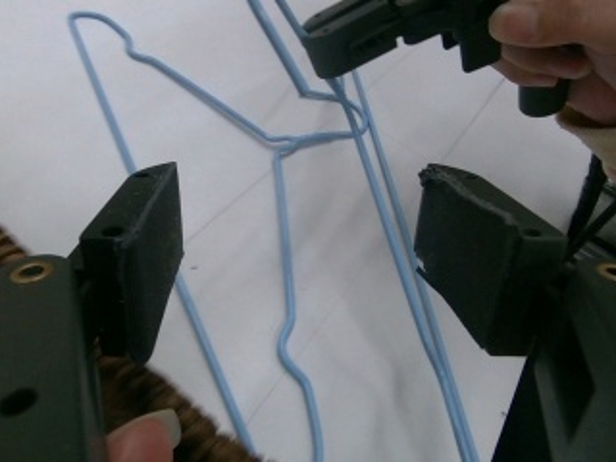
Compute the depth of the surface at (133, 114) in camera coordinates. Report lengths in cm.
It's roughly 29.1 centimeters from the lens.
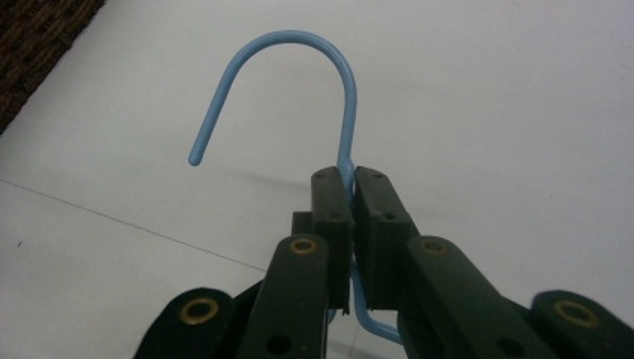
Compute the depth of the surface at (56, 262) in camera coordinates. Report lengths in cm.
It's roughly 19.3 centimeters from the lens.
